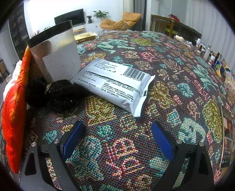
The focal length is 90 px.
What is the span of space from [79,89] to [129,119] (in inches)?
3.37

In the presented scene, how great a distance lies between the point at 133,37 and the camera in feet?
1.146

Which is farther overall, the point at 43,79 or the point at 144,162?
the point at 43,79

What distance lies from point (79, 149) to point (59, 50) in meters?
0.140

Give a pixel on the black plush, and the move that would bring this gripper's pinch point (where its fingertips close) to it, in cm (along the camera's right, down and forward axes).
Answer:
[58, 94], offset (-8.4, -4.1, -1.7)

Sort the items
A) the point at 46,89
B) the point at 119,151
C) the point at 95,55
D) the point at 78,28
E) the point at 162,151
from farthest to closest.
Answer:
1. the point at 78,28
2. the point at 95,55
3. the point at 46,89
4. the point at 119,151
5. the point at 162,151

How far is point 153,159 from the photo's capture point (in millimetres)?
84

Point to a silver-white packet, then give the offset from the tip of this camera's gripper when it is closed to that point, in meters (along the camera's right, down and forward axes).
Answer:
[117, 82], offset (0.001, -0.058, 0.000)

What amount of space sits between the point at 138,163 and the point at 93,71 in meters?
0.151

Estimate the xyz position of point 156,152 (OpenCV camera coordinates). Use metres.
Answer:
(0.051, 0.068, 0.090)

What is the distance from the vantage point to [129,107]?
0.385 ft

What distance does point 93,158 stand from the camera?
8.9 centimetres

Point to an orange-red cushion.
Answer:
(13, 117)

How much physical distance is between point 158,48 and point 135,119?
295 mm

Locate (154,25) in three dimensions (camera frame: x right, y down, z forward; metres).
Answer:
(0.914, -1.722, 1.528)

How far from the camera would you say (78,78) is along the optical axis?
0.140 metres

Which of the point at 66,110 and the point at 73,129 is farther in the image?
the point at 66,110

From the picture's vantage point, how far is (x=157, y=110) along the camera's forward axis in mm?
124

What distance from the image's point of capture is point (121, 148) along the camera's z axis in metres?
0.097

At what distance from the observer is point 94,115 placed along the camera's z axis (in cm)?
12.5

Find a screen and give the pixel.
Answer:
[228, 139]
